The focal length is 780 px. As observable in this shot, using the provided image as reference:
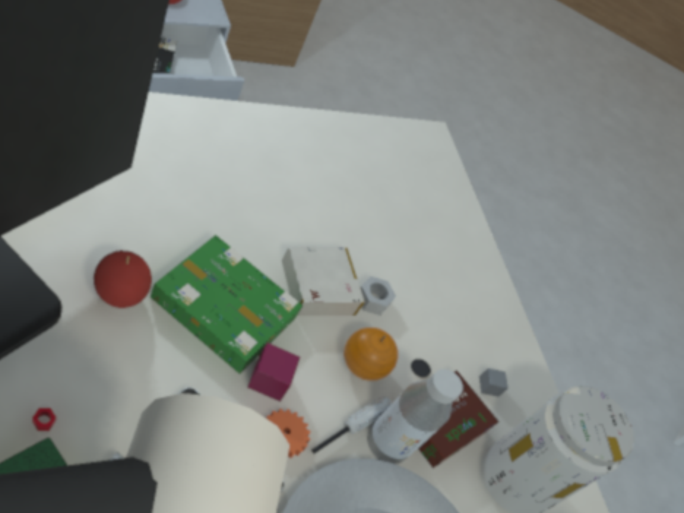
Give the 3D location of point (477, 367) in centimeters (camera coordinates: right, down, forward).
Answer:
(15.9, 13.3, 95.2)

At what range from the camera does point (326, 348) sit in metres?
0.886

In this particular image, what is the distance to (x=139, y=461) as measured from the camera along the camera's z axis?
0.397 metres

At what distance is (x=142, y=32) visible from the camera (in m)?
0.692

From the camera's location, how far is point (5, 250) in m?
0.794

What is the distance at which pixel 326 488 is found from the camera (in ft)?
2.509

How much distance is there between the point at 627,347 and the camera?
93.35 inches

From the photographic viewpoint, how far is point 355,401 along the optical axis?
85.8cm

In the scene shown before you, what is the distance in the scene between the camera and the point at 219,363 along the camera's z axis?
822mm

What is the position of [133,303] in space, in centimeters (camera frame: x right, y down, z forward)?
(-21.7, 4.9, 79.5)

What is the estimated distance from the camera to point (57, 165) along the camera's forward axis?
2.388 feet

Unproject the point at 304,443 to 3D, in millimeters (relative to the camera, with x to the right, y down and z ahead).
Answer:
(-38, 190, 789)
